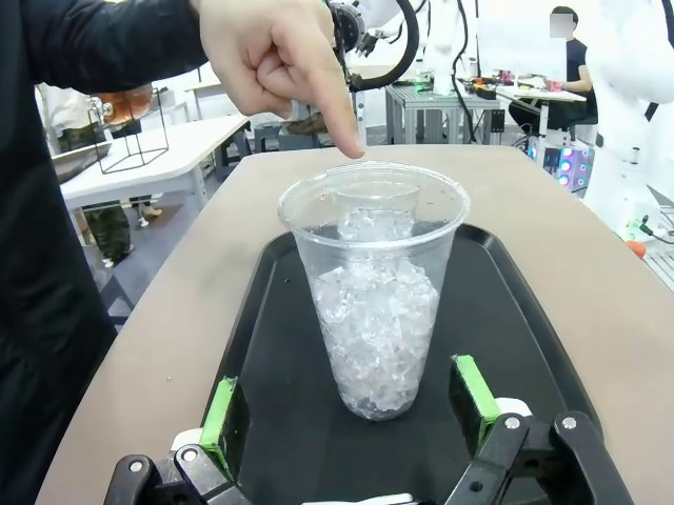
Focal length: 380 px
> I need to know if the taller cup seen at [373, 289] is closer than 90 mm to the camera.
(A) Yes
(B) No
B
> I need to know if pixel [453, 154] is closer than 400 mm to the camera.
(A) Yes
(B) No
B
> I need to know if pixel [234, 211] is closer than 300 mm to the camera.
(A) Yes
(B) No
B
> I need to know if pixel [24, 369] is closer than 200 mm to the camera.
(A) No
(B) Yes
A
> I need to know if pixel [97, 162] is closer than 600 mm to the camera.
(A) Yes
(B) No
B
> I need to know if pixel [216, 127] is closer than 500 mm to the camera.
(A) No
(B) Yes
A
> How much is the distance from pixel [24, 369] to the taller cup seen at [373, 289]?
(A) 187 mm
(B) 690 mm
(C) 360 mm
(D) 1324 mm
C
